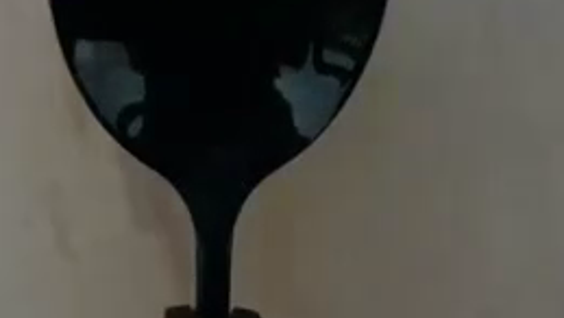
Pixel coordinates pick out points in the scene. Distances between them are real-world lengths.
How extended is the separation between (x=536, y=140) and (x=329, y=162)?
32 millimetres

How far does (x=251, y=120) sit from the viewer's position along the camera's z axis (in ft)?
0.323

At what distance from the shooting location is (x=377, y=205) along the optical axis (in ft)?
0.404

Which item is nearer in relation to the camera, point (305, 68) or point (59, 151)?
point (305, 68)

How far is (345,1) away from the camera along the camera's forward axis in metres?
0.097

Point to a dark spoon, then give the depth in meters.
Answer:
(218,7), 0.095 meters

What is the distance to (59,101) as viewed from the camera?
129 millimetres

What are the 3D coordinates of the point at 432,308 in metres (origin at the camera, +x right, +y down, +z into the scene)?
(0.025, 0.025, 0.123)

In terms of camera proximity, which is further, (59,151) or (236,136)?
(59,151)

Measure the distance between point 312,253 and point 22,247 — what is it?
5.6 centimetres

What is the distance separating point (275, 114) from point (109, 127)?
23 millimetres

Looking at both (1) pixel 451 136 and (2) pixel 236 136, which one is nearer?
(2) pixel 236 136

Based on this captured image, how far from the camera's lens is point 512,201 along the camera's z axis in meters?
0.121

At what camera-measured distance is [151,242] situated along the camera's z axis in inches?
5.04

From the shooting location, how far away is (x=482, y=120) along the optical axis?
121mm

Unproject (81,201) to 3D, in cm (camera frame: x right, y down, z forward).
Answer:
(-3.8, 0.8, 12.9)

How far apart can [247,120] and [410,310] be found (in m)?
0.048

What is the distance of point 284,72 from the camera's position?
0.321ft
